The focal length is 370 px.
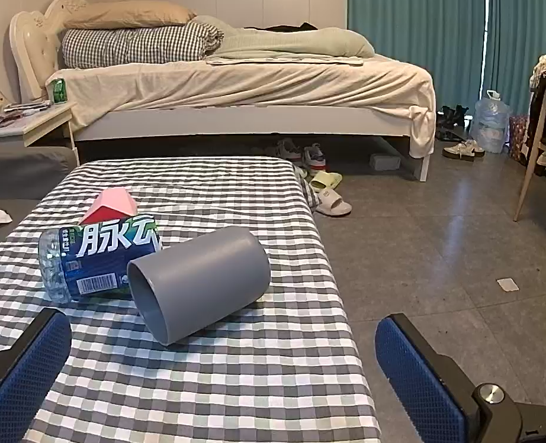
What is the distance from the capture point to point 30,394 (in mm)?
72

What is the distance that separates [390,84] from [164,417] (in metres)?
1.750

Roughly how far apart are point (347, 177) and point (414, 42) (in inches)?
81.37

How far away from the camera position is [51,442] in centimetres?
17.4

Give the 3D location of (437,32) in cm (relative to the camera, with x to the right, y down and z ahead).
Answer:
(167.4, -179.5, 296.4)

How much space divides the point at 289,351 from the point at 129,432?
0.133m

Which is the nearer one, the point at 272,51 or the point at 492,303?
the point at 492,303

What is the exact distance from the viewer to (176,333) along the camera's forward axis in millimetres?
247

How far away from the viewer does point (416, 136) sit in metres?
1.725

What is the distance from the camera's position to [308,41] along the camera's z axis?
2003 mm

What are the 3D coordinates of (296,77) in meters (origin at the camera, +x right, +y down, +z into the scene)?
(0.124, -0.667, 1.611)

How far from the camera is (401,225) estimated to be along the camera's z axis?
1489 mm

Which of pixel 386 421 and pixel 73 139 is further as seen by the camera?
pixel 73 139

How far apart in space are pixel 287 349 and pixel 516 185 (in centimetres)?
232.9

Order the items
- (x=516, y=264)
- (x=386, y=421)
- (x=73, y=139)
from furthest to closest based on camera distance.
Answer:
(x=73, y=139), (x=516, y=264), (x=386, y=421)

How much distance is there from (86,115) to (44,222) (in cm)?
137.4

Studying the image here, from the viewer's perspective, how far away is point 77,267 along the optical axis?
0.272 m

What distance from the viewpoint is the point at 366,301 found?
1.080 meters

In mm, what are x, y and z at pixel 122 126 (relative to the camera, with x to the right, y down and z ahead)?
(-716, -458, 1611)

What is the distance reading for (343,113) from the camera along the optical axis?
1677 millimetres

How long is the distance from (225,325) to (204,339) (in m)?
0.024

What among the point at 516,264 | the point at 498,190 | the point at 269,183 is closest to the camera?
the point at 269,183

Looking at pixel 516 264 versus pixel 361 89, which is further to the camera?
pixel 361 89
